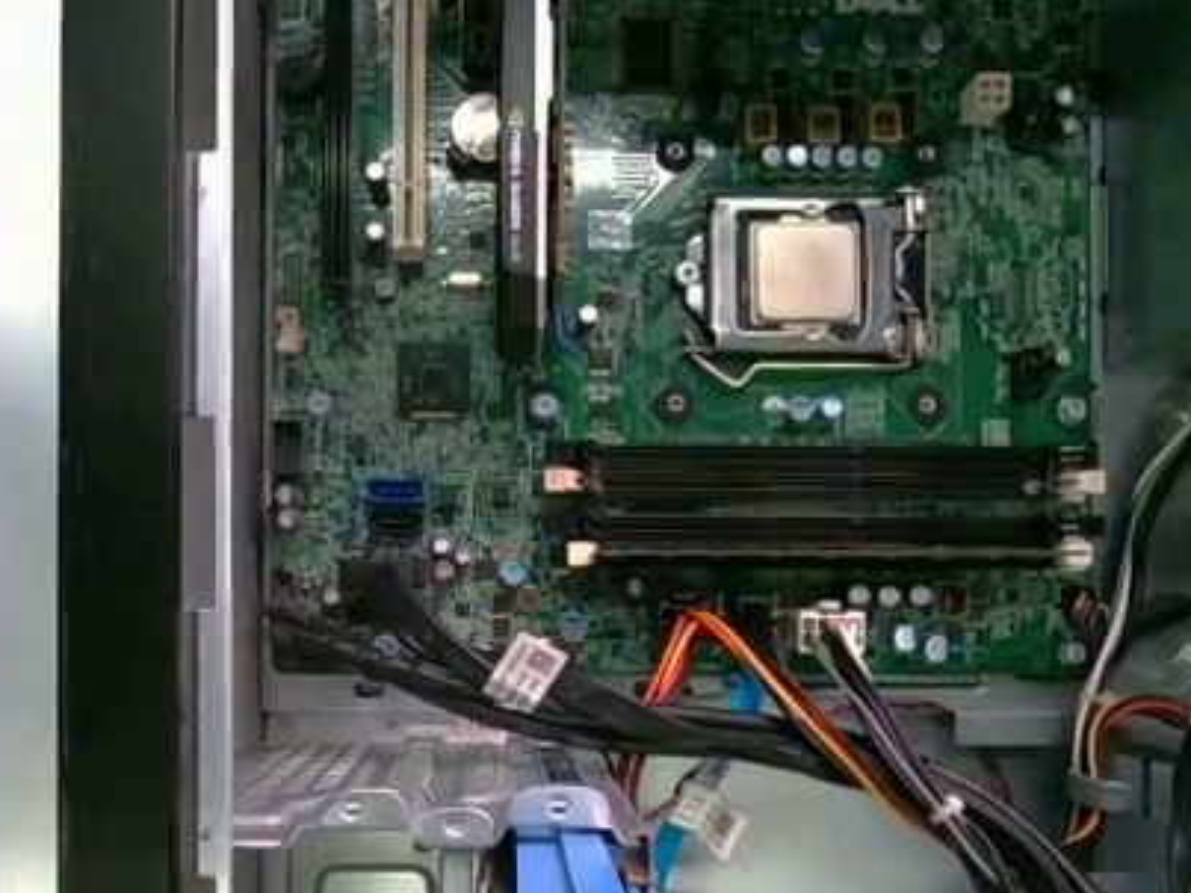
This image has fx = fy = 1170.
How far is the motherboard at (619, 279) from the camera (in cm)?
34.9
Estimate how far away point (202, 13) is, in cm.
19.3
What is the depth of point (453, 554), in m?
0.344
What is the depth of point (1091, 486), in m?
0.329
